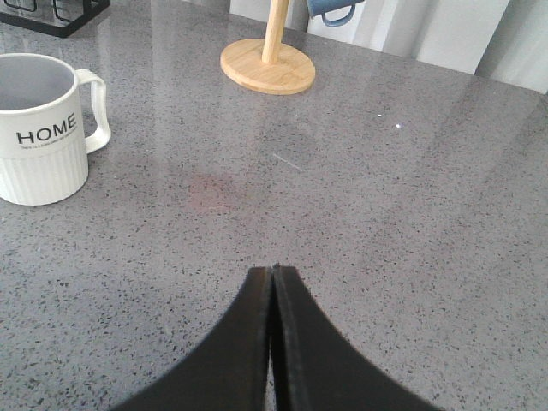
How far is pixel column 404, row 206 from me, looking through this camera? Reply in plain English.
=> The camera is 43 cm from pixel column 404, row 206.
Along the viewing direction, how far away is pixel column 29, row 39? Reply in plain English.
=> I'd estimate 53 cm.
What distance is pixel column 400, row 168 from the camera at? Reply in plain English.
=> I'd say 48 cm.
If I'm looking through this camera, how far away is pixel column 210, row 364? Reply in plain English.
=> The camera is 7 cm from pixel column 210, row 364.
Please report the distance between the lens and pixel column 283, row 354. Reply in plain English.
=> Looks like 8 cm.
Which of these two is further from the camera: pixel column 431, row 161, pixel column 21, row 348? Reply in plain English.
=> Pixel column 431, row 161 is further.
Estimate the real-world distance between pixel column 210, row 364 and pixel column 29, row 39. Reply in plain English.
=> It comes to 59 cm.
